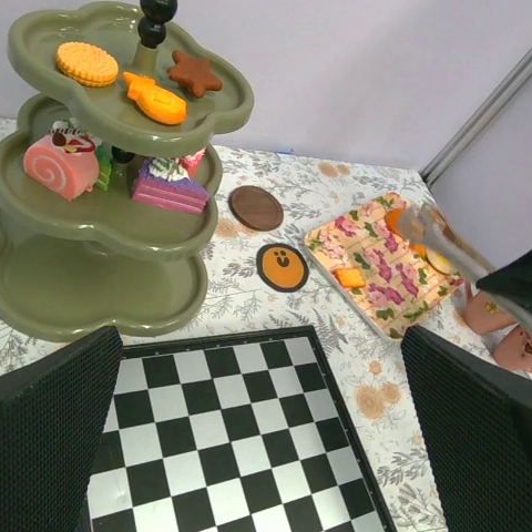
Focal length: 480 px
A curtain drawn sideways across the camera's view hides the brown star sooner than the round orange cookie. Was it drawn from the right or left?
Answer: right
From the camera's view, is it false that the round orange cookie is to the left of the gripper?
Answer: no
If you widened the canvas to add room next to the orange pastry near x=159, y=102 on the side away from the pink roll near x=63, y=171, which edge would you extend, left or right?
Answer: right
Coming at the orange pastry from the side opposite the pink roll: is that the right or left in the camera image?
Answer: right
